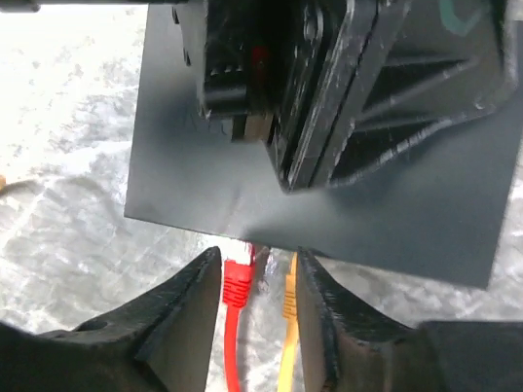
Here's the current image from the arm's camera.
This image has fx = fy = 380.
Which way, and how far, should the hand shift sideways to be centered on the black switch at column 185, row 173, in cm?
3.2 cm left, more or less.
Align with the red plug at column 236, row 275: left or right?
Left, that's it.
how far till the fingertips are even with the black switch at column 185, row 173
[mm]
That'd be 40 mm.
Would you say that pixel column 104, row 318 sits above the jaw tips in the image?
No.
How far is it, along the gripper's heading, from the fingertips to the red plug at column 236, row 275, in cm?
I'd say 0.9 cm.
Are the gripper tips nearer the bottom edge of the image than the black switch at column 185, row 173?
Yes.
